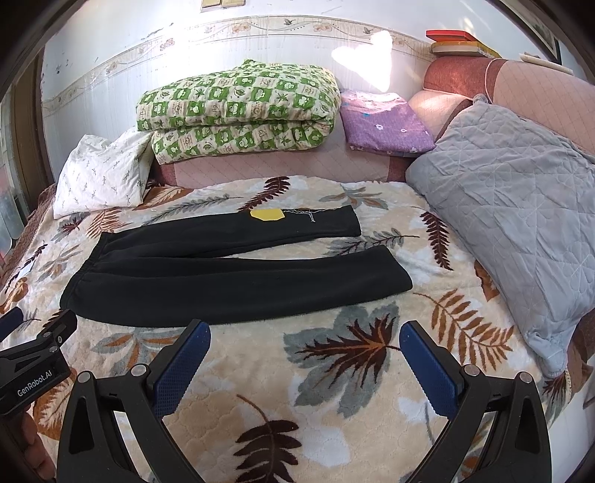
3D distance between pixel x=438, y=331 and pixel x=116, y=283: 18.3 inches
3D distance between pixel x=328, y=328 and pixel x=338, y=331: 0.5 inches
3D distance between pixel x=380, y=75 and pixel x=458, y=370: 39.2 inches
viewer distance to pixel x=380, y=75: 26.0 inches
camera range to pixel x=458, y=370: 2.5 inches
